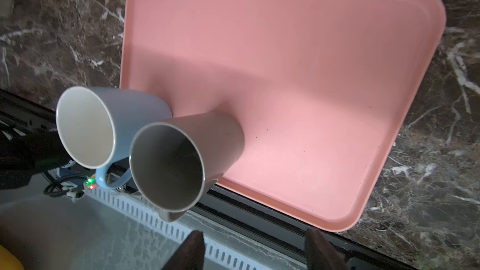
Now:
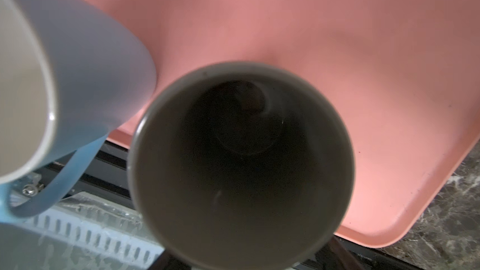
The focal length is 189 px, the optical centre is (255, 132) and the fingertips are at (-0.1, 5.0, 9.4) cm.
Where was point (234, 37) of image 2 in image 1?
[209, 88]
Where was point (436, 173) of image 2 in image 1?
[375, 163]
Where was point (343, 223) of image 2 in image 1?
[307, 211]
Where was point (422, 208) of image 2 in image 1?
[367, 195]
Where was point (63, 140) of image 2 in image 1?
[118, 152]
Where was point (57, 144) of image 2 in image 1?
[116, 154]
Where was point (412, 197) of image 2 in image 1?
[361, 187]
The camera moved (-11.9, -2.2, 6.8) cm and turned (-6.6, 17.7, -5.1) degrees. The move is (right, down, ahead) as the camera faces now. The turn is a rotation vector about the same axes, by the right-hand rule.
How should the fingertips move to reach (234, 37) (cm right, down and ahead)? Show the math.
Same point in image 1: (209, 88)
Lens distortion: small
Corrected for the turn = (209, 88) rotated by (6.6, -17.7, 5.1) degrees = (143, 49)
Shift in x = 143 - 234 = -91 px
Pixels from centre = 143 - 255 = -112 px
Depth = (focal length * move right - pixels from centre * move ahead) / shift = (189 * (-11.9) - (-112) * 6.8) / (-91) = (-2249.1 - (-761.6)) / (-91) = -1487.5 / (-91) = 16.3 cm
Right of the camera ~ -1.8 cm
Down from the camera ~ -7.7 cm
From the fingertips = (right, down, depth) - fingertips = (-1.8, -7.7, 16.3) - (-0.1, 5.0, 9.4) = (-1.7, -12.7, 6.9) cm
Between the fingers? no
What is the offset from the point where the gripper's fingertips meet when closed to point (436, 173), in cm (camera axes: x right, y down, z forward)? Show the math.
Same point in image 1: (375, 163)
Lens distortion: small
Corrected for the turn = (375, 163) rotated by (6.6, -17.7, 5.1) degrees = (302, 145)
Shift in x = 302 - 436 = -134 px
Pixels from centre = 302 - 255 = 47 px
Depth = (focal length * move right - pixels from centre * move ahead) / shift = (189 * (-11.9) - 47 * 6.8) / (-134) = (-2249.1 - 319.6) / (-134) = -2568.7 / (-134) = 19.2 cm
Right of the camera ~ 18.4 cm
Down from the camera ~ 3.9 cm
From the fingertips = (right, down, depth) - fingertips = (18.4, 3.9, 19.2) - (-0.1, 5.0, 9.4) = (18.5, -1.1, 9.8) cm
Between the fingers? no
